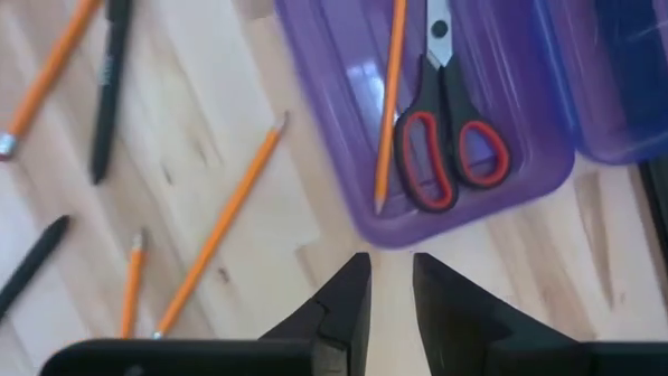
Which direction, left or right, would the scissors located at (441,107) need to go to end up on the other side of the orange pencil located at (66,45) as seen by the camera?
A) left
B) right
A
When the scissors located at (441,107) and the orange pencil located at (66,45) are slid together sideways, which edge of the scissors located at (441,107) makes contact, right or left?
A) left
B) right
A
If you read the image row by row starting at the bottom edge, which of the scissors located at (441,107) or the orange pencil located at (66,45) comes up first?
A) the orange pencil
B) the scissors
B
